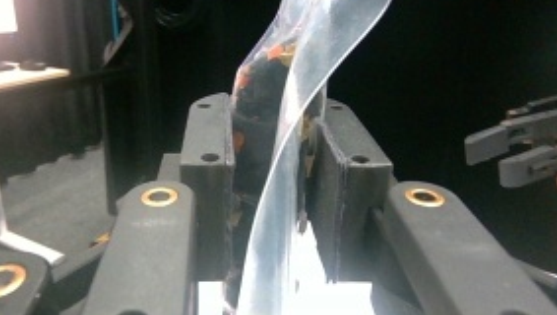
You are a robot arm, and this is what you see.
Depth to pixel (402, 146), please. Measure in cm. about 115 centimeters
Estimate the distance between the camera and pixel (239, 0). Measure in cm. about 125 centimeters
From this vantage point, how far off is pixel (109, 219), in cm? about 189 centimeters
Would pixel (211, 0) be more than 70 centimeters from the camera in this shot? Write 1 for yes and 0 for no. 1
I'd like the distance from the camera to pixel (128, 140). Measure in cm. about 154 centimeters
